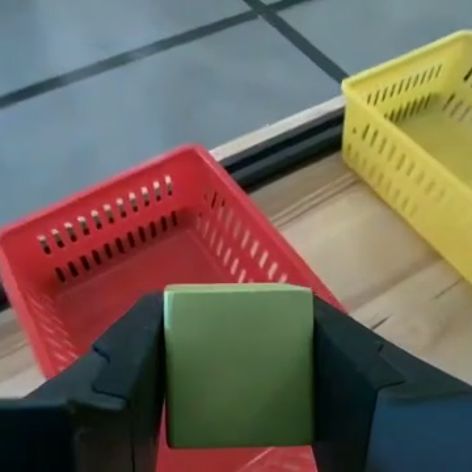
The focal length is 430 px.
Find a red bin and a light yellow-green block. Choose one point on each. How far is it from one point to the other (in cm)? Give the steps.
Red bin: at (134, 243), depth ≈ 24.0 cm
Light yellow-green block: at (237, 367), depth ≈ 8.3 cm
Difference in the image plane ≈ 4.6 cm
Depth difference = 24.0 - 8.3 = 15.7 cm
Distance = √(difference in the image plane² + depth difference²) = √(4.6² + 15.7²) = 16.4 cm
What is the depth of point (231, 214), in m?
0.213
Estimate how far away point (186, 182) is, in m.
0.231
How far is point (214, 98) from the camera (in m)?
1.579
